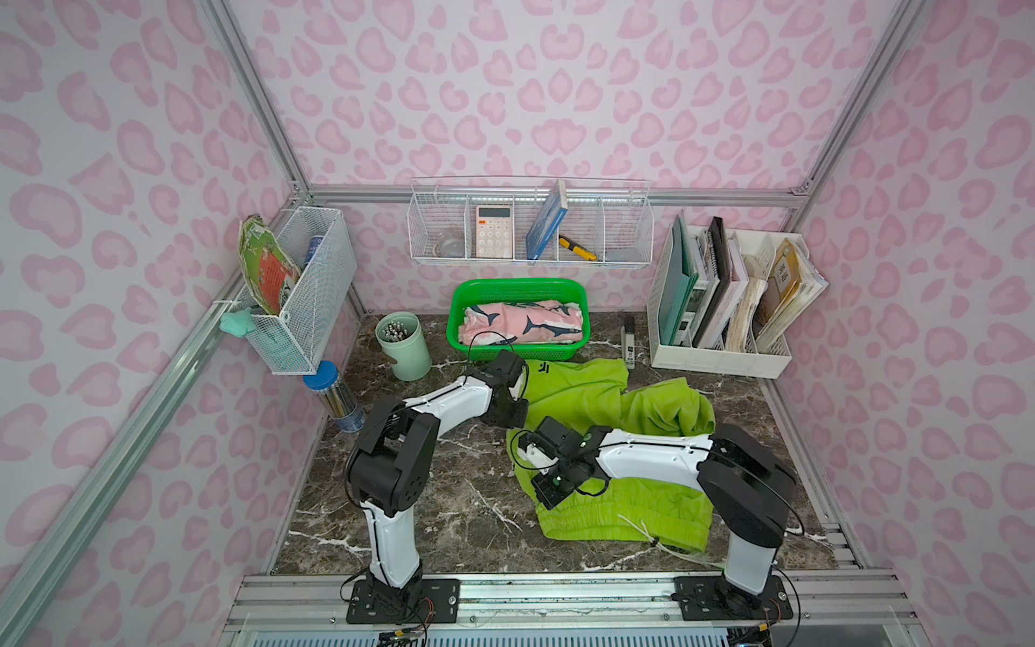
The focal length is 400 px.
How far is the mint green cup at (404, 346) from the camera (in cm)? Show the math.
Physical span ≈ 10.9 cm
Endpoints: (385, 354), (424, 339)
Span in pixels = √((424 - 385)² + (354 - 339)²) = 42 px
Depth = focal length · physical span / span in pixels = 400 · 10.9 / 42 = 103.8 cm
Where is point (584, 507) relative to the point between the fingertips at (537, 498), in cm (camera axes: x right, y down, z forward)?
9.8, 1.0, -1.7
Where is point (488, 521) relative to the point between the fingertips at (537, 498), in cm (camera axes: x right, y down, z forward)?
-10.3, 4.0, -1.7
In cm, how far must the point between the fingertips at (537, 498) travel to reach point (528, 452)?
11.8
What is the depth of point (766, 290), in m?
1.011
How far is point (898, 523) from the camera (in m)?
0.772
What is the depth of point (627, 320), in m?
1.149
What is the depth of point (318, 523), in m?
0.847
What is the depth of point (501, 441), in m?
0.962
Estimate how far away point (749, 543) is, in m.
0.505
